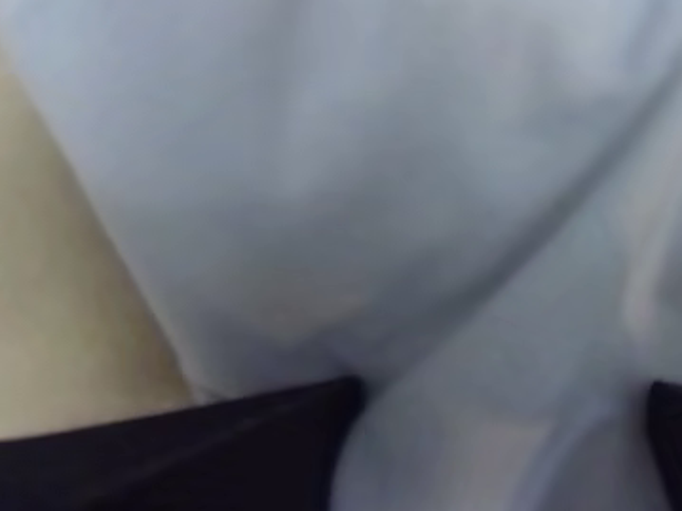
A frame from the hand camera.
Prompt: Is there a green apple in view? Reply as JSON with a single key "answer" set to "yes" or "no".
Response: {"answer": "no"}

Prompt: what is distance of the point at (x=589, y=483) to the camera
Roughly is fine. Don't use digits.
Response: Four inches

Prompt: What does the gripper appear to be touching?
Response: Pale bluish-grey fabric

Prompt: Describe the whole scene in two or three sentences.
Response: A blurry close-up shows pale bluish-grey fabric with a long diagonal fold filling most of the view. A plain beige surface is visible at the left. Dark gripper fingers reach in at the bottom left and bottom right.

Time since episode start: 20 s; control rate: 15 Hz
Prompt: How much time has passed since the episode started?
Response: 20 s

Prompt: Estimate how far from the lens the point at (x=247, y=331) is. Roughly is fine. Don't use digits.
Response: Four inches

Prompt: Estimate depth: the spot near (x=453, y=88). Roughly is fine. Don't use digits.
Response: Four inches

Prompt: What's the z-distance of the point at (x=605, y=418) from the camera? Roughly is fine. Don't use digits.
Response: Four inches

